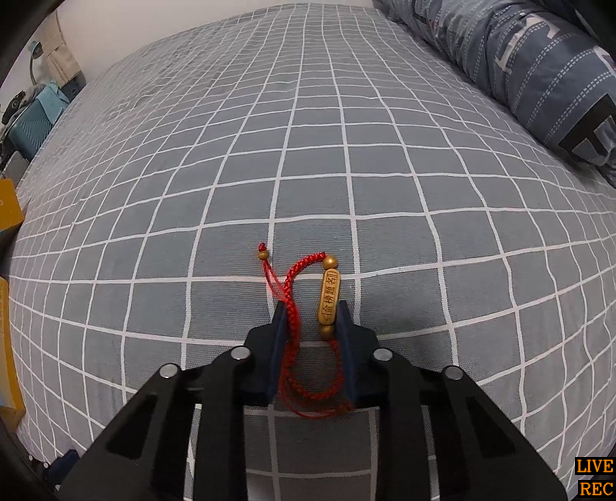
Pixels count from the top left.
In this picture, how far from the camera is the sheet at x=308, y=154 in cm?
Approx. 17.4 cm.
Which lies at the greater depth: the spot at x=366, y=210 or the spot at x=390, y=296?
The spot at x=366, y=210.
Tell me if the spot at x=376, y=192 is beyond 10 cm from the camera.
Yes.
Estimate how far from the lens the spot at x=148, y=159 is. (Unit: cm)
Approx. 19.5 cm.
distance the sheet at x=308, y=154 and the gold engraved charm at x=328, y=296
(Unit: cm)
Approx. 11.4 cm.
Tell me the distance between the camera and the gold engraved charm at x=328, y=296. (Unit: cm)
Approx. 11.5 cm.
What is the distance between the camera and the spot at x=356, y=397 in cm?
Approx. 6.0 cm.
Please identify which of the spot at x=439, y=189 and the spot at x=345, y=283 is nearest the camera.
The spot at x=345, y=283.
